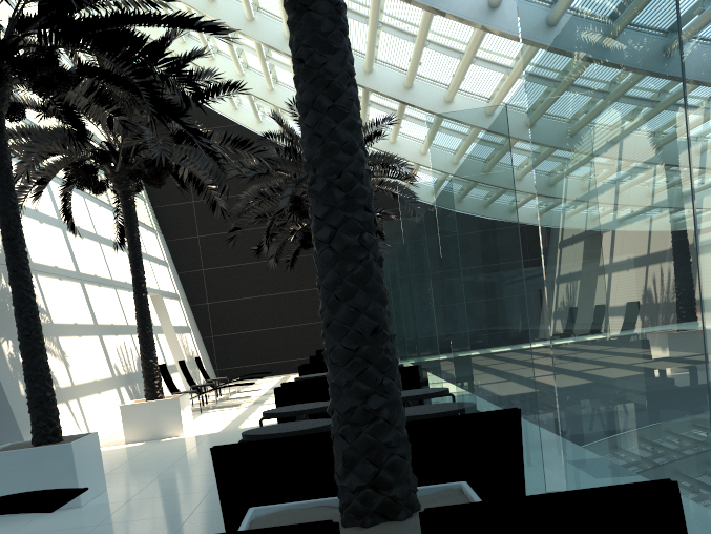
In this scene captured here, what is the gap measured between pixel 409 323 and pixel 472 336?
5678 mm

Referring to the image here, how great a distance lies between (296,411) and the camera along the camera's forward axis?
25.0 feet

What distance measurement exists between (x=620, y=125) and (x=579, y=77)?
21cm

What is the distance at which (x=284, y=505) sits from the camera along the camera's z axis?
13.3ft

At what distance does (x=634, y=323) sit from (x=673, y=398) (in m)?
0.29

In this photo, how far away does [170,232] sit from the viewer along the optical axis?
3409 centimetres

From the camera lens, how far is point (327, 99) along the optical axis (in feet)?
12.1

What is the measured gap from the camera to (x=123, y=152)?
600 inches

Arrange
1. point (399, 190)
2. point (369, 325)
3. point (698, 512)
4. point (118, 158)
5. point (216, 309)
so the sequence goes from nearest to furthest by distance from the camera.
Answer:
point (698, 512) → point (369, 325) → point (399, 190) → point (118, 158) → point (216, 309)

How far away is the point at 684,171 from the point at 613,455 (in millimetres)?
958

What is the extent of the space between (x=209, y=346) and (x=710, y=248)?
3162 cm

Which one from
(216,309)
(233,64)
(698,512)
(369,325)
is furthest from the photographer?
(216,309)

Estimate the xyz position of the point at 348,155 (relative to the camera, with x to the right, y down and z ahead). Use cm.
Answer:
(-3, -42, 366)

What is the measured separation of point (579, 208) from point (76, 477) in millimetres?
6884

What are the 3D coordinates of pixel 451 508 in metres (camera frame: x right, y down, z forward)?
(0.27, 0.66, 2.47)

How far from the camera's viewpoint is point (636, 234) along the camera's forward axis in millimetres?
3160

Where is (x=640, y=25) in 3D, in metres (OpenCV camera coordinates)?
(0.91, -0.76, 3.20)

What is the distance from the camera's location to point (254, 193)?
22.4m

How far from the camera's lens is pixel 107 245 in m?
24.0

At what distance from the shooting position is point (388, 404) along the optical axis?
3.58 m

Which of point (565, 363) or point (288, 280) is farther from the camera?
point (288, 280)

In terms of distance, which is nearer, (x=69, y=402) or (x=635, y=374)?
(x=635, y=374)

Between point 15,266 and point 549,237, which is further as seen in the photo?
point 15,266
